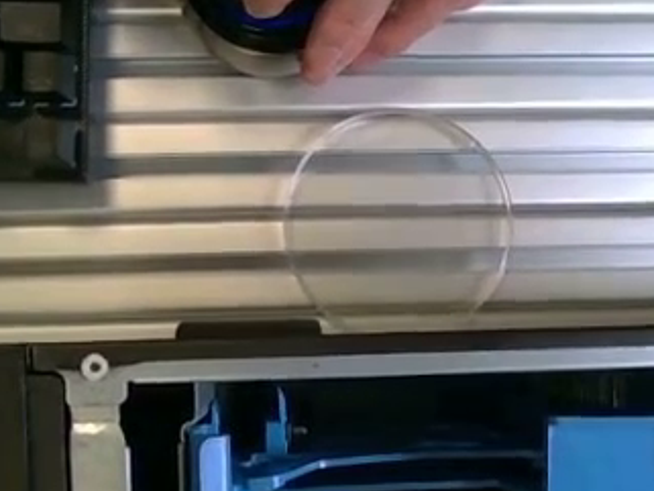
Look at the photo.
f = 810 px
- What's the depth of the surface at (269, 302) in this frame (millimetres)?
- Close to 326 millimetres.
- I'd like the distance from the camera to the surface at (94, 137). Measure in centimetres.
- 33.0 centimetres.
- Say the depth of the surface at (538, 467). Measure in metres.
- The camera is 0.183 metres from the surface at (538, 467).
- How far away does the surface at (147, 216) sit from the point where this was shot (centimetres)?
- I'd say 32.7 centimetres.
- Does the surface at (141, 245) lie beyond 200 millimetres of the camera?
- yes
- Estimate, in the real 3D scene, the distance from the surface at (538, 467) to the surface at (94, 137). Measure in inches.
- ~8.9 inches
